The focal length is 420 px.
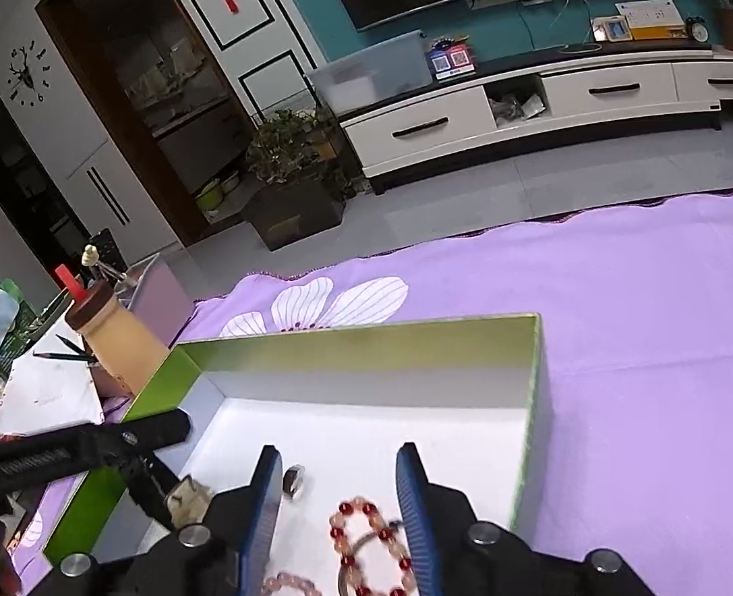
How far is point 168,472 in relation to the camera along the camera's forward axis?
0.248m

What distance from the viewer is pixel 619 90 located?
1283 mm

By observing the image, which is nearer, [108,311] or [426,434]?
[426,434]

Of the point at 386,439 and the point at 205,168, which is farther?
the point at 205,168

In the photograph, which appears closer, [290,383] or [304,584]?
[304,584]

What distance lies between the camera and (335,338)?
239 mm

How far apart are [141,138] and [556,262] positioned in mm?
2792

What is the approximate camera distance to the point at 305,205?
1.723m

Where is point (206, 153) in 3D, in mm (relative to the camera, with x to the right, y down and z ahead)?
(-1308, -1240, 3146)

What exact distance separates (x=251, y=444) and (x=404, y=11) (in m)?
1.853

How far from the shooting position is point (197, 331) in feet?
1.574

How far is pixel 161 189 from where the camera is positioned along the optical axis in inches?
96.79

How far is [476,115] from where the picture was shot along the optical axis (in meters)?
1.516

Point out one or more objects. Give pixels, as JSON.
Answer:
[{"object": "ring", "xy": [294, 478]}, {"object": "red-and-pink bead bracelet", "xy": [371, 551]}]

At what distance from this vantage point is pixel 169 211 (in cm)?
251.0

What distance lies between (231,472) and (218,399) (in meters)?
0.083

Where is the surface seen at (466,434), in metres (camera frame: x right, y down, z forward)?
(0.059, 0.078, 0.228)

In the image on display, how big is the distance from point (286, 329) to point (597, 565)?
371 mm
